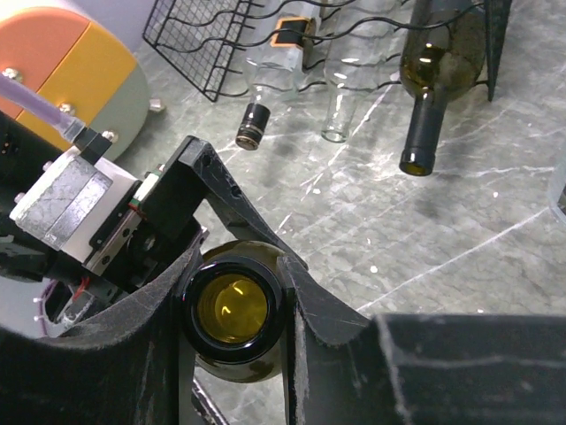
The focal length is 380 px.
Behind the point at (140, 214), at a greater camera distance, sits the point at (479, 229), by 0.140 meters.
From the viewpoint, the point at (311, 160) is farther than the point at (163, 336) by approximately 0.381 meters.
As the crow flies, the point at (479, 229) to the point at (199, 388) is 0.339 meters.
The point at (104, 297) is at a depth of 0.217 meters.
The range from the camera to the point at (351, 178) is 0.437 meters.
